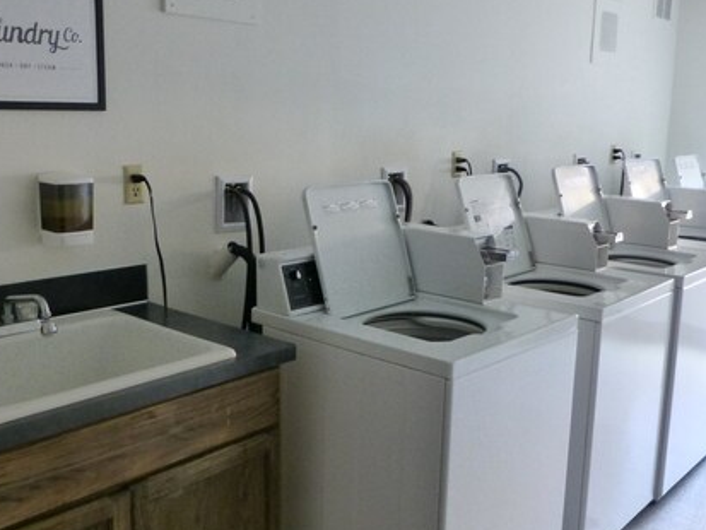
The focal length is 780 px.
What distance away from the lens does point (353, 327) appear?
85.4 inches

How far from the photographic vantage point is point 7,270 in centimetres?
201

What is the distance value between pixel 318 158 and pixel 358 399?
3.34 feet

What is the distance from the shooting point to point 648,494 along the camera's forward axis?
3.03m

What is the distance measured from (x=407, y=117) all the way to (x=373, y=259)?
0.86 m

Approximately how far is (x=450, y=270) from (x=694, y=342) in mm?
1248

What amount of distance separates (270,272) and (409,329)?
510 mm

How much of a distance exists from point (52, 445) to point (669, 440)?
239 centimetres

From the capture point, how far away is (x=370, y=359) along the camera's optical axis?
204cm

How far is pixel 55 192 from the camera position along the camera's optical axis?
1.99m

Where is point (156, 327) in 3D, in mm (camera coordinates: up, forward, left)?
(-163, 2045, 516)

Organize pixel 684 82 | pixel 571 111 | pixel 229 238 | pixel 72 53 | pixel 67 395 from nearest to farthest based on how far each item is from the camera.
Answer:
pixel 67 395 → pixel 72 53 → pixel 229 238 → pixel 571 111 → pixel 684 82

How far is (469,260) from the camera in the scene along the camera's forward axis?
245 centimetres

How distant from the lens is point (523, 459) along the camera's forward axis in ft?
7.21

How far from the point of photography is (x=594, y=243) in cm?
295

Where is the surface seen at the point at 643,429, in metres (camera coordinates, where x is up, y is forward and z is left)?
(-0.60, 2.85, -1.06)

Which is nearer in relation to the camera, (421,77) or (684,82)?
(421,77)

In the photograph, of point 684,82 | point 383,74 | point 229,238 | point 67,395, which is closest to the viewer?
point 67,395

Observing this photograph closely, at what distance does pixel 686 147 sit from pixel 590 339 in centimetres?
328

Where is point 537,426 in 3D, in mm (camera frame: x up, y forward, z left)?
(-461, 2222, -527)

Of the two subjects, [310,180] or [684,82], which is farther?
[684,82]

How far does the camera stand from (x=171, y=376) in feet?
5.55

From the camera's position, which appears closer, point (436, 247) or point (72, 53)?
point (72, 53)
